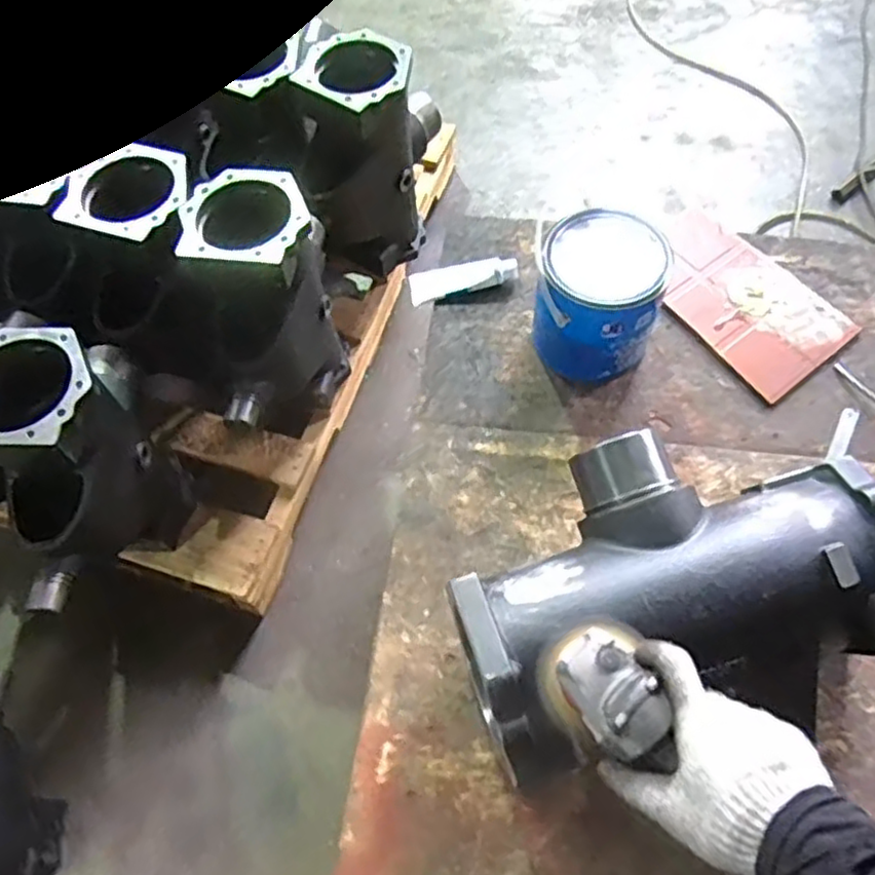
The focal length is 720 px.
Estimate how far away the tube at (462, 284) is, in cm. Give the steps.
Opposite edges: (410, 291), (518, 265)
True size ≈ 16.0 cm
Apparent size = √((518 - 410)² + (291 - 265)²) = 111 px
Distance from the camera = focal length × true size / apparent size = 720 × 16.0 / 111 = 103.8 cm
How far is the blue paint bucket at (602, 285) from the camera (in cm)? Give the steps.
Opposite edges: (600, 208), (600, 383)
True size ≈ 22.5 cm
Apparent size = 383 - 208 = 175 px
Distance from the camera = focal length × true size / apparent size = 720 × 22.5 / 175 = 92.6 cm
